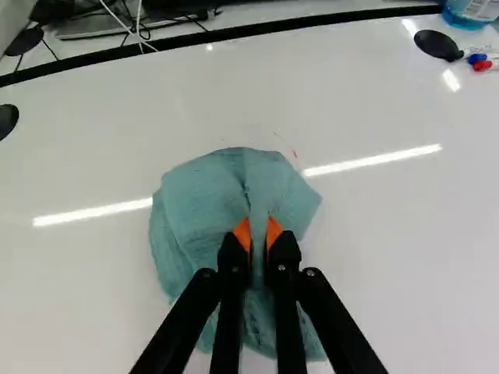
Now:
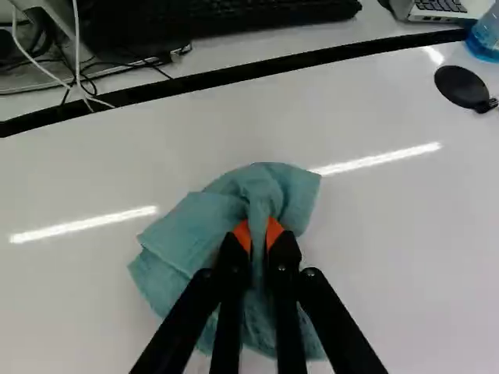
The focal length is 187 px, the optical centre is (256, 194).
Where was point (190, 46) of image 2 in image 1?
[222, 9]
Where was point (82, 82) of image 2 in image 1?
[140, 30]
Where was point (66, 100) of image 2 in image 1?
[124, 43]
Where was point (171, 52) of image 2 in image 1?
[208, 11]
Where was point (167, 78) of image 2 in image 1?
[204, 30]
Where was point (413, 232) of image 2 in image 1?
[392, 134]
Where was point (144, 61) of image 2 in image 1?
[187, 17]
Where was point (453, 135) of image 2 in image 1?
[426, 75]
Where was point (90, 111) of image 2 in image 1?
[141, 52]
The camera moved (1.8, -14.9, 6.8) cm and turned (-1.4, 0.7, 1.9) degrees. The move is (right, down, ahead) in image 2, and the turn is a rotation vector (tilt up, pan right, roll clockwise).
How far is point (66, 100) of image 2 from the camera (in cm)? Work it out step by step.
Match in image 1: (124, 43)
Lens distortion: too large to triangulate
Estimated depth: about 26.6 cm
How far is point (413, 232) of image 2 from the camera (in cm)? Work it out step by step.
Match in image 1: (392, 134)
Lens distortion: small
Corrected for the turn = (392, 134) rotated by (1.4, -0.7, -1.9) degrees = (388, 125)
Shift in y = 125 - 232 = -107 px
Pixels from centre = 125 - 194 = -69 px
Depth = (focal length * move down - pixels from centre * move ahead) / shift = (187 * (-14.9) - (-69) * 6.8) / (-107) = (-2786.3 - (-469.2)) / (-107) = -2317.1 / (-107) = 21.7 cm
